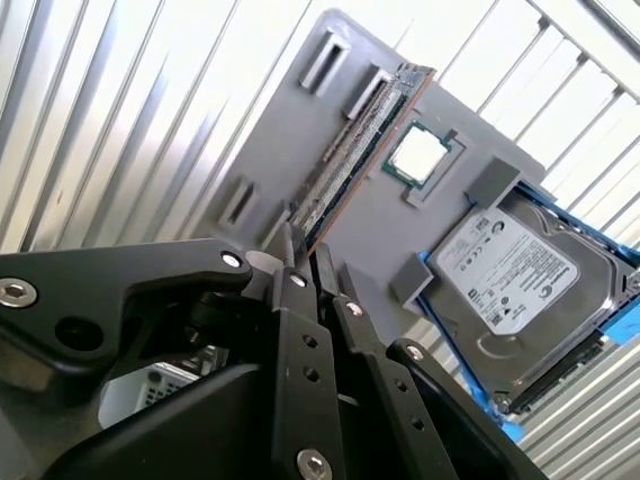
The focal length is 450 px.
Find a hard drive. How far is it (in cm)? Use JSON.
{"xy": [523, 291], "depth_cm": 26.3}
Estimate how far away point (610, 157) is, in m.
0.34
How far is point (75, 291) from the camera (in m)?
0.07
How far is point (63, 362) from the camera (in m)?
0.06
